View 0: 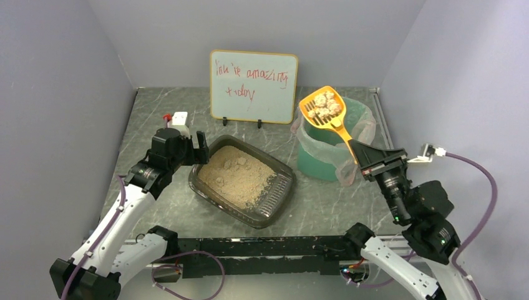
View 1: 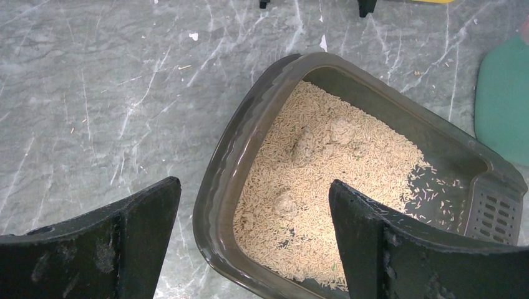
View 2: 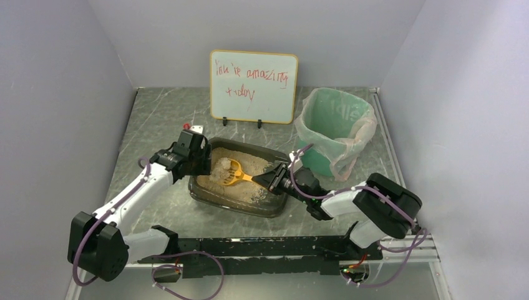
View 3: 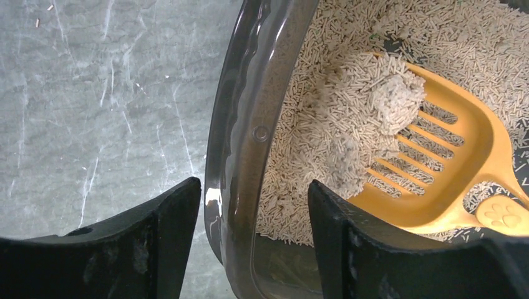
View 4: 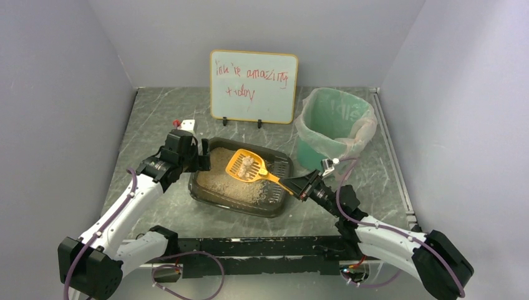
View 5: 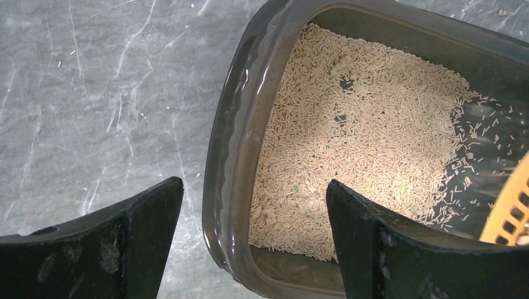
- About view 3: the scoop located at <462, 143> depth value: 17.3 centimeters.
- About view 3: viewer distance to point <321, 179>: 23.2 centimeters.
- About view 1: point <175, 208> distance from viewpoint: 14.4 centimeters.
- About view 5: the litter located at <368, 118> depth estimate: 27.8 centimeters.
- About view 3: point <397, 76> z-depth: 18.1 centimeters.
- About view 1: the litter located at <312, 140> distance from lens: 32.9 centimeters.
